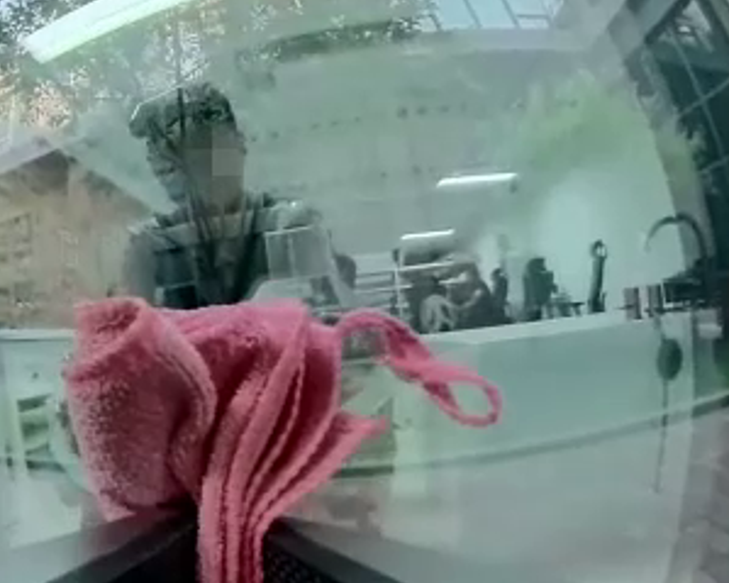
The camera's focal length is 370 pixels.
* **the cloth located at (227, 418) depth estimate:** 3.6 inches
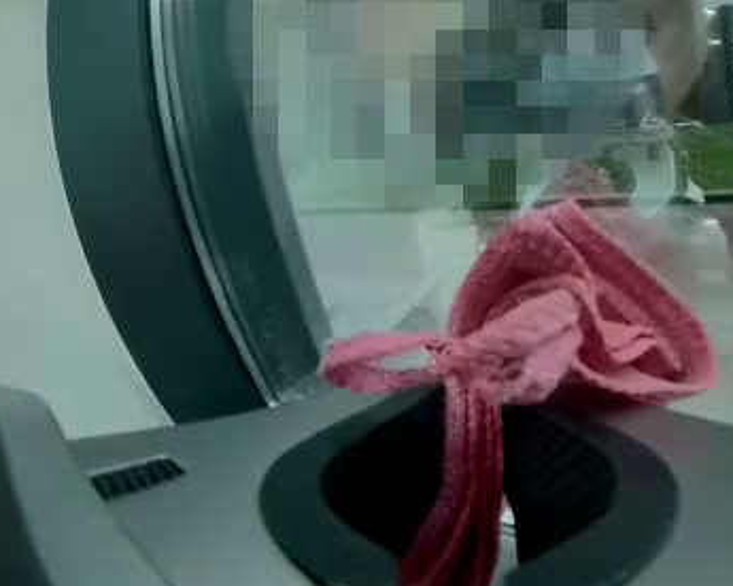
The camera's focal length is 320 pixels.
* **point (245, 119) depth estimate:** 12.4 inches
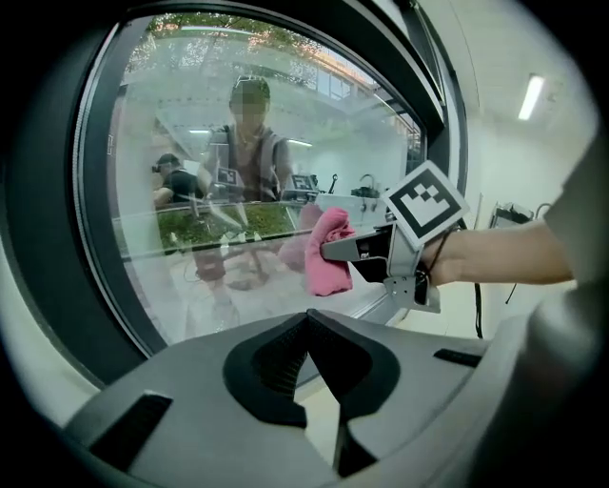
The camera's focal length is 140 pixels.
* **point (418, 233) depth estimate:** 4.3 inches
